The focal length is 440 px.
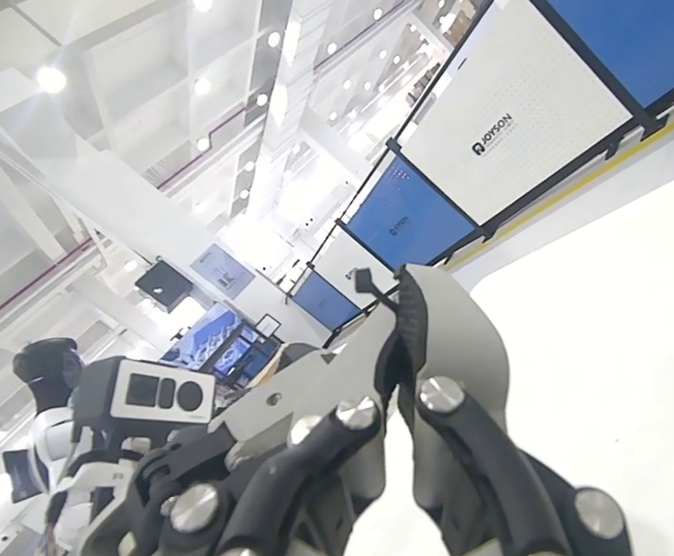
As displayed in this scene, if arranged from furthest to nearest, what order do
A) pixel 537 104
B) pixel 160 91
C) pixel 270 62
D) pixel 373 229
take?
pixel 270 62 > pixel 160 91 > pixel 373 229 > pixel 537 104

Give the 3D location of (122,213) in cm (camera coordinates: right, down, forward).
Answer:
(-240.2, -72.3, 536.1)

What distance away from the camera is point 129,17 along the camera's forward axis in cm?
556.0

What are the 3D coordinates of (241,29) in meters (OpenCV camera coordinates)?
(-1.336, -3.778, 6.935)

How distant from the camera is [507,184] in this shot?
105.74 inches

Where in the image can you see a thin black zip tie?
[369,283]

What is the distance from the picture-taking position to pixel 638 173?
1710 millimetres

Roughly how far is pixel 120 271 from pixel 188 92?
9.913 feet

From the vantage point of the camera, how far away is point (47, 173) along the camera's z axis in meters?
5.255

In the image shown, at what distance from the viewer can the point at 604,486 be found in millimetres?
220

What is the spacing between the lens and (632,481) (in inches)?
8.15

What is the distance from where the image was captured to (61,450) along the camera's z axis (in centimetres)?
144.7

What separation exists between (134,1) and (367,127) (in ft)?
11.901

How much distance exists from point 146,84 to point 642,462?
745.3 cm

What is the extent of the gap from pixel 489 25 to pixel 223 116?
635.3 centimetres

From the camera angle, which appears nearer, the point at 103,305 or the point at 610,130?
the point at 610,130

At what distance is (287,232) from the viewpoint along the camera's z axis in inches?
297.21

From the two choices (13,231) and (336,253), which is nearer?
(336,253)
